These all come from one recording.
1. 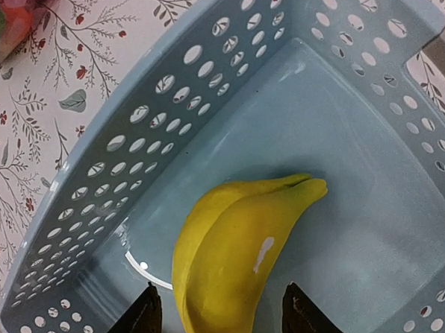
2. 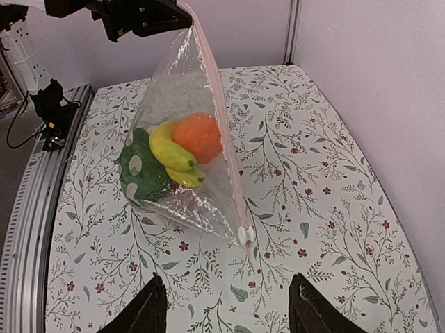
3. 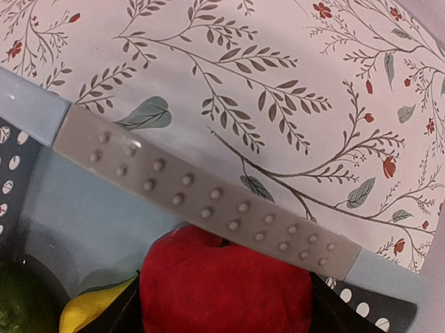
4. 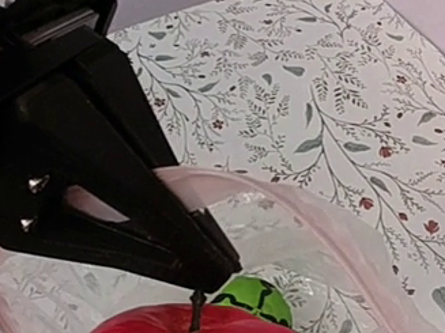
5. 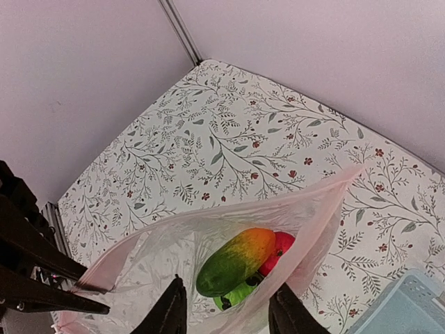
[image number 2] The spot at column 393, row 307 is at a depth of eleven inches.
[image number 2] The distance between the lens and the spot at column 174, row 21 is nine inches.
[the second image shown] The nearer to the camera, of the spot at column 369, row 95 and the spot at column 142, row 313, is the spot at column 142, row 313.
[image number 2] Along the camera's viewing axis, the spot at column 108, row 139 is twenty-one inches out.
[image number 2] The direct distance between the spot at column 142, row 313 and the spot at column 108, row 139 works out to twenty-two inches.
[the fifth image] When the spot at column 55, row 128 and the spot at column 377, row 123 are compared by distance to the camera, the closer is the spot at column 377, row 123.
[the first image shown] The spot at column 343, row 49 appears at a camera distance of four inches.
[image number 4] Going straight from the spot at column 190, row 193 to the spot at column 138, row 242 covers one inch.
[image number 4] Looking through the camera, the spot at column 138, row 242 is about six inches away.
